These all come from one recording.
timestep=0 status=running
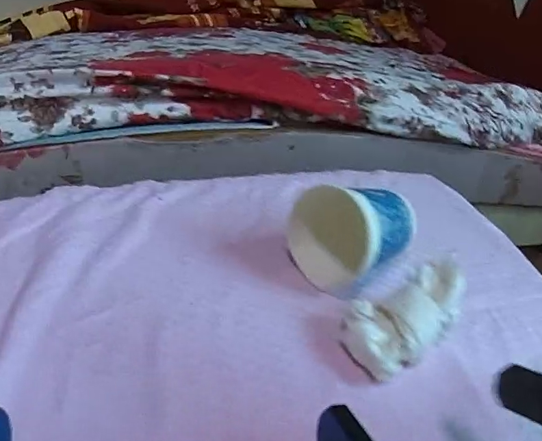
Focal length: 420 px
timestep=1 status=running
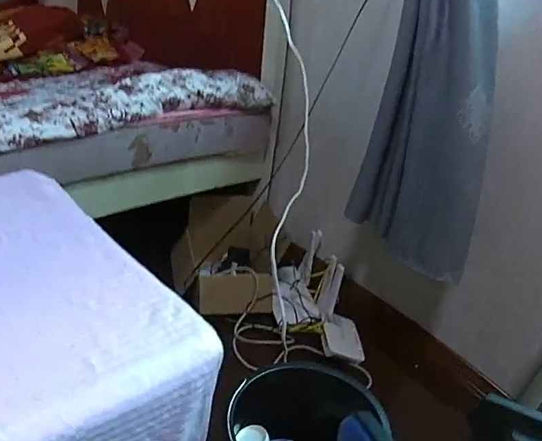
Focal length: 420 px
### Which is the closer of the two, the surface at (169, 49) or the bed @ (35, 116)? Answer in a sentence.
The bed @ (35, 116) is closer.

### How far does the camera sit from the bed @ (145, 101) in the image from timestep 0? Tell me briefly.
Depth: 430 mm.

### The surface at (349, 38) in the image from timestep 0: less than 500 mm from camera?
no

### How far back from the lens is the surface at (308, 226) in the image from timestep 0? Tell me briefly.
About 291 mm.

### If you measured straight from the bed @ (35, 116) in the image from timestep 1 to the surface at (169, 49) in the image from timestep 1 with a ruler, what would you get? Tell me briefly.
Somewhere around 806 mm.

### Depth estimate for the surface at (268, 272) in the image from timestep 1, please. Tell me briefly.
Maybe 1120 mm.

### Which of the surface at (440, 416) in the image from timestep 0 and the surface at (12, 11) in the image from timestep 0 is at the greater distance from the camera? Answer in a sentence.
The surface at (12, 11) in the image from timestep 0 is farther.

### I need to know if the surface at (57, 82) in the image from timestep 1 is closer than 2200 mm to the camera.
yes

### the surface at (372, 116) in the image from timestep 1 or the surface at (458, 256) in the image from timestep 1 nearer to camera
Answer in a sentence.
The surface at (458, 256) in the image from timestep 1 is closer to the camera.

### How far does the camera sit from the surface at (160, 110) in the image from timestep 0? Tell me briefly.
Estimated at 436 mm.

